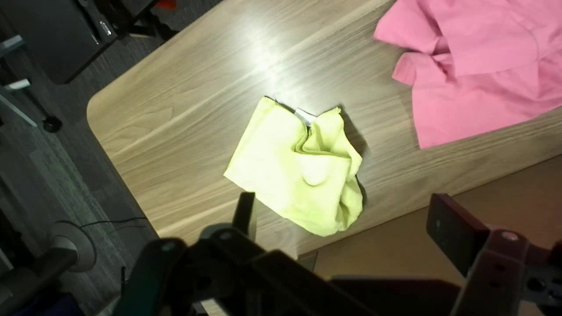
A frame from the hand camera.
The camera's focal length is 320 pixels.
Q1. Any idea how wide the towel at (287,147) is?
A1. 20 centimetres

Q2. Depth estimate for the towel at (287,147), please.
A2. 51 centimetres

